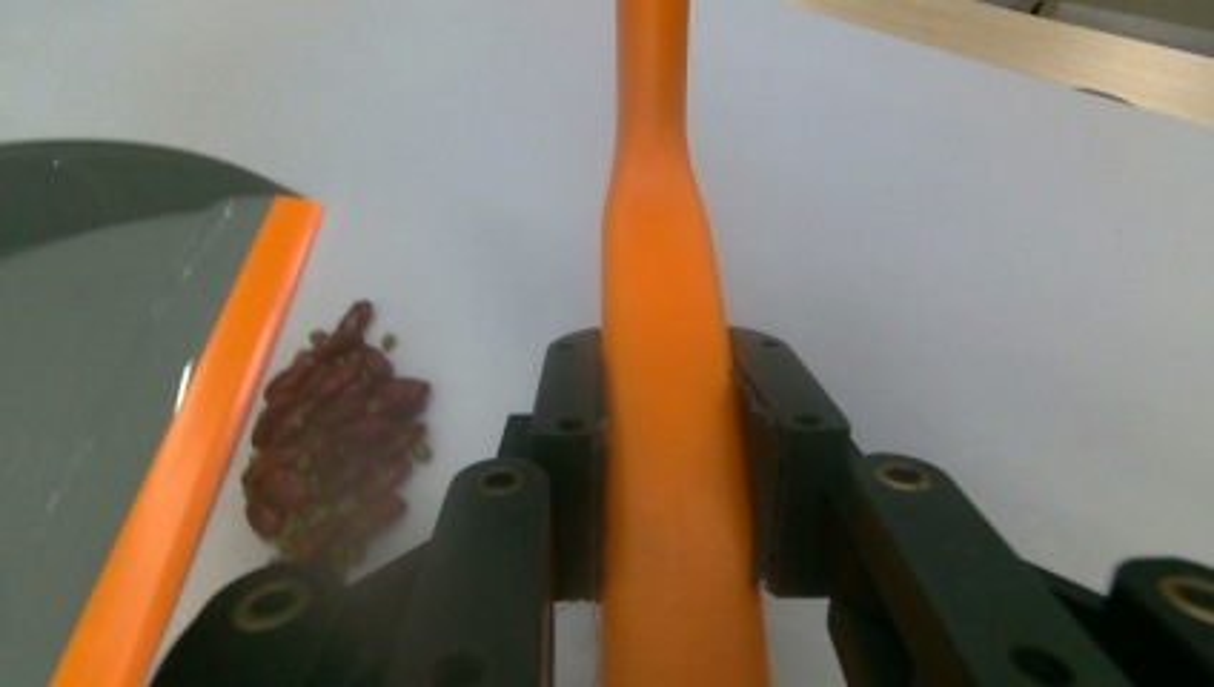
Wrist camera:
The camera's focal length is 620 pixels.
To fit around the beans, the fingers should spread 2.2 inches.
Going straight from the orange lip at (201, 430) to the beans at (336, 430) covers 1.7 inches.
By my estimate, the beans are 7.0 inches from the camera.
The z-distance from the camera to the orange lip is 7.2 inches.
